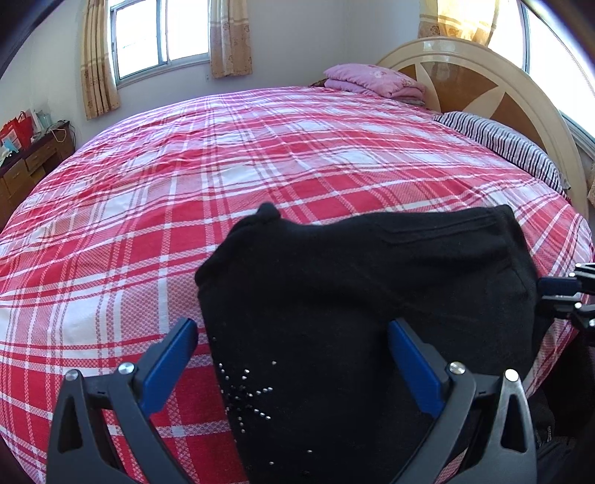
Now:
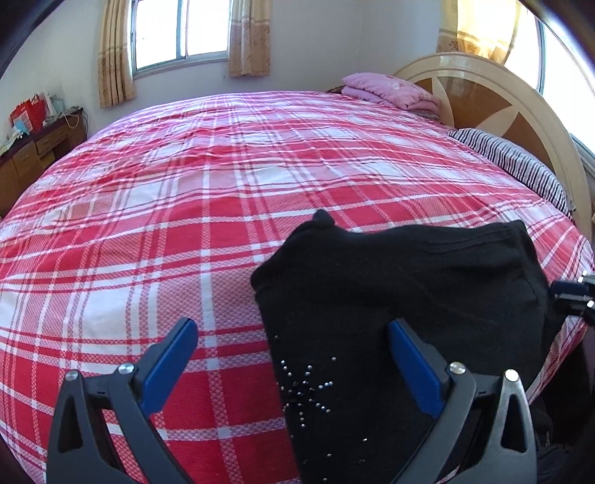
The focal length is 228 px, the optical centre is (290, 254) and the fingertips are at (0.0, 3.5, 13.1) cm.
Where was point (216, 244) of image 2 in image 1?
[175, 249]
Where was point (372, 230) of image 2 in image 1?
[333, 222]
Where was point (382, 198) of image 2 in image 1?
[350, 188]
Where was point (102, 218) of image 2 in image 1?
[81, 232]
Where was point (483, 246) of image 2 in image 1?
[462, 234]
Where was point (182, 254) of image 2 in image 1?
[144, 261]
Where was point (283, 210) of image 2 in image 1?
[244, 209]
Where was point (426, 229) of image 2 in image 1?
[395, 217]
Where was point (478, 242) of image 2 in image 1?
[455, 230]
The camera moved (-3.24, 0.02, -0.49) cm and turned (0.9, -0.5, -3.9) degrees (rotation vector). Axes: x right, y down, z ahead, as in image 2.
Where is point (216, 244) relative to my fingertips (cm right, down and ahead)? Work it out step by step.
In image 1: (175, 249)
Lens distortion: too large to triangulate
Depth by eye: about 17.2 cm
Right of the camera: about -5.8 cm
Down from the camera: about -0.8 cm
From the fingertips = (right, down, depth) - fingertips = (-5.8, -0.8, 17.2) - (0.0, 3.5, 13.1) = (-5.8, -4.3, 4.1) cm
Between the fingers? no
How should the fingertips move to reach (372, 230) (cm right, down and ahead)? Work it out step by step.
In image 1: (333, 222)
Lens distortion: too large to triangulate
Depth by eye: about 19.3 cm
Right of the camera: about 7.3 cm
Down from the camera: about -2.1 cm
From the fingertips = (right, down, depth) - fingertips = (7.3, -2.1, 19.3) - (0.0, 3.5, 13.1) = (7.3, -5.6, 6.2) cm
Between the fingers? no
